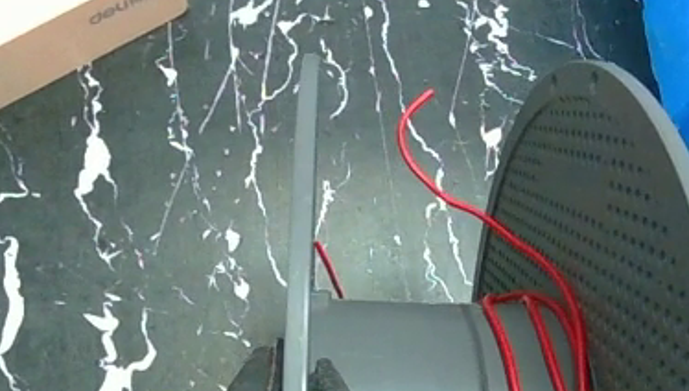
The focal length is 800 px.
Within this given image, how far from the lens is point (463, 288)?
0.33m

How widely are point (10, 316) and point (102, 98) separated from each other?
10.3cm

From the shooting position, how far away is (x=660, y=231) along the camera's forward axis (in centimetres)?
13.8

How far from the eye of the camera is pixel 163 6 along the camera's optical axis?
35.7 centimetres

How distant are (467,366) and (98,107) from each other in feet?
0.78

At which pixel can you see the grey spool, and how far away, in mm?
[618,272], 152 mm

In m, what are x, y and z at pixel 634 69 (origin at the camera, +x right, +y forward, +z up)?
(0.134, 0.384, 0.058)

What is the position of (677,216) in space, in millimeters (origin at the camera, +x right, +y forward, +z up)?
(54, 133, -4)

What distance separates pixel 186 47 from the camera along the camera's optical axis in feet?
1.20

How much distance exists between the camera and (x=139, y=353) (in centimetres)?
31.0

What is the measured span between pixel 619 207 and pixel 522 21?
25.1 cm

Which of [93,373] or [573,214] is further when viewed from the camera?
[93,373]

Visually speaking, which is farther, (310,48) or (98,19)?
(310,48)

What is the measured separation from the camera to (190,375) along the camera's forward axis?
0.31m

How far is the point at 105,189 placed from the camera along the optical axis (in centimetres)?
33.6

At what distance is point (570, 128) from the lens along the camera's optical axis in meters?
0.18

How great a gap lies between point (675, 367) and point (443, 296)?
20.5 cm
